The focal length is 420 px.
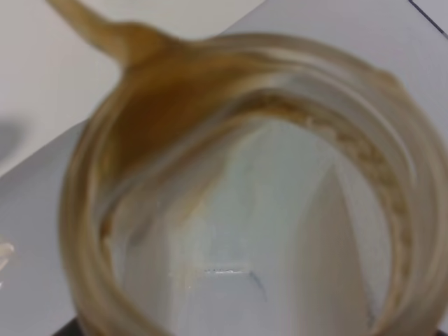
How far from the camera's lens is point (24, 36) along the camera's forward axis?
272 millimetres

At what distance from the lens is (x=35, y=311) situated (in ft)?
1.364

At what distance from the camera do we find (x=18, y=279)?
0.421m

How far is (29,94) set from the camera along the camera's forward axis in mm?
311

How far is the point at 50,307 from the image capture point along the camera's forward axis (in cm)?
41.8

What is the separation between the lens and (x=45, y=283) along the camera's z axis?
42.5 cm

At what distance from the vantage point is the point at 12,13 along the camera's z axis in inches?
9.99

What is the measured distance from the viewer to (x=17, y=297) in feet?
1.367

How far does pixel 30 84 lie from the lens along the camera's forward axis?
30.6 centimetres

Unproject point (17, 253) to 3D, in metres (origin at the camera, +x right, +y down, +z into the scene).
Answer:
(-0.205, 0.083, 0.427)
